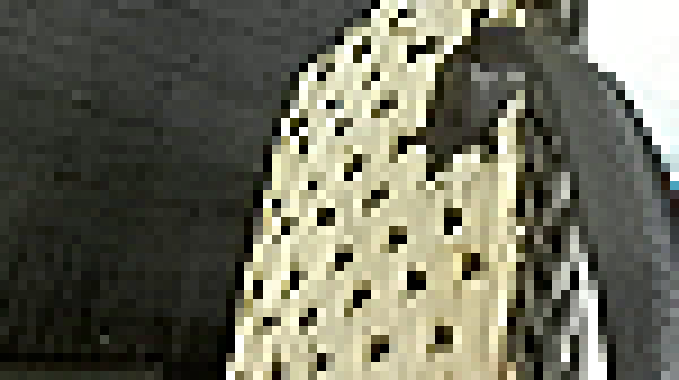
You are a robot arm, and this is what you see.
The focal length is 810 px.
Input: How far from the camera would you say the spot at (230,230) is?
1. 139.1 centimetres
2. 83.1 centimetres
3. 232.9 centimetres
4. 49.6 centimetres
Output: 2. 83.1 centimetres
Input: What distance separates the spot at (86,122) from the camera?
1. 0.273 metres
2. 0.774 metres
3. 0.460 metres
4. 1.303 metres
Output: 2. 0.774 metres
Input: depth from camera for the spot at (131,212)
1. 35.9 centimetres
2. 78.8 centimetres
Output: 2. 78.8 centimetres
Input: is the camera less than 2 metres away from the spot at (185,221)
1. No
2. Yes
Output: 2. Yes
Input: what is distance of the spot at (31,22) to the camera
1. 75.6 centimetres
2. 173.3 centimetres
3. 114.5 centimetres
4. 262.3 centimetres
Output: 1. 75.6 centimetres
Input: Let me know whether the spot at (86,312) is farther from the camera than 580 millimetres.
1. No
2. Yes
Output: 2. Yes
